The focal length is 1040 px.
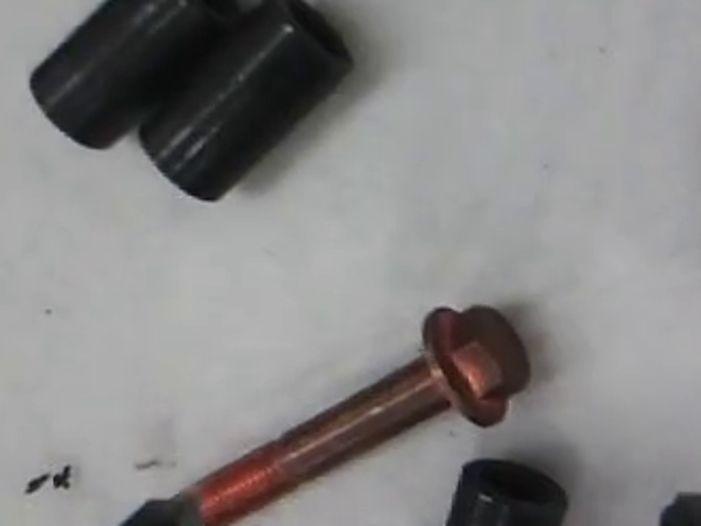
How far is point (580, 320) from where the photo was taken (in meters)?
0.17

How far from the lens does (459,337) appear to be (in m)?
0.16

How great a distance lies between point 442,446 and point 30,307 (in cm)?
8.4

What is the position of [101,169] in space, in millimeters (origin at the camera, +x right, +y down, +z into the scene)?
(-45, -17, 197)

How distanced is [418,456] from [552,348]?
0.03 meters

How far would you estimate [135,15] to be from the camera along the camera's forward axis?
167 mm

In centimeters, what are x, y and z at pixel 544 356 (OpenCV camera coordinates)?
(3.1, 1.5, 17.0)

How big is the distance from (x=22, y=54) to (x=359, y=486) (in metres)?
0.10

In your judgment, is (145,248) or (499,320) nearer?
(499,320)

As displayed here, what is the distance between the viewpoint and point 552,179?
0.546 feet

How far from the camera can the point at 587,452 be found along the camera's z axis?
0.553 ft

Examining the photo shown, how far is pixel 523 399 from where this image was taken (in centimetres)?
17.2

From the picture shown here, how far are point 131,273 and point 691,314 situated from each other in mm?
99

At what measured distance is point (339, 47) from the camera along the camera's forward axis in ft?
0.56

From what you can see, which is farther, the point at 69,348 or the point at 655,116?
the point at 69,348

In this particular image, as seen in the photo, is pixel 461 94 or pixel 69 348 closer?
pixel 461 94

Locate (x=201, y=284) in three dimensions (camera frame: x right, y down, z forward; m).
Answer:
(-0.027, 0.004, 0.192)

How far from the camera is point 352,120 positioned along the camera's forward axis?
0.18m

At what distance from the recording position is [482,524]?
0.16 m

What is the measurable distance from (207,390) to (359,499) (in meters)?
0.03
